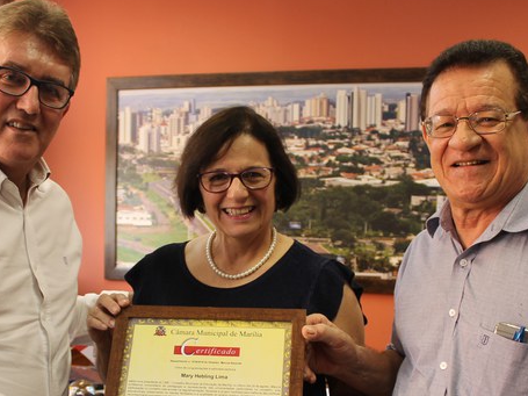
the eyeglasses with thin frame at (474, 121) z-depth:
4.0 ft.
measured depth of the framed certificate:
4.4 ft.
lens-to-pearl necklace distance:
4.6 ft.
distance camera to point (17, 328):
4.2 ft.
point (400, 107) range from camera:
10.3 ft.
